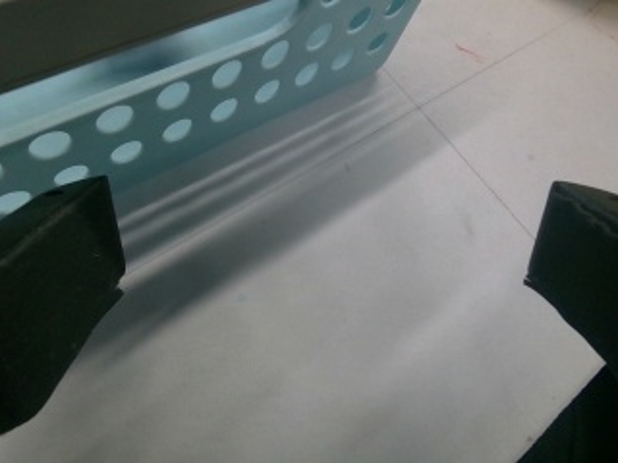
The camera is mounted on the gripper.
The camera depth at point (101, 41) is 6.0 cm.
The actual distance between point (398, 261) and point (589, 89) is close to 12.8 cm.
Taking depth into account, point (45, 411) and point (219, 72) are 9.7 cm apart.
The distance between the camera and point (219, 72) comes out to 10.2 cm.
Taking depth into account, point (66, 191) and point (101, 41) are 2.8 cm apart.
Weighing point (66, 191) against point (589, 89) for camera distance, the nearer is point (66, 191).
Point (186, 217) and point (45, 411) differ in depth, and the closer of them is point (45, 411).
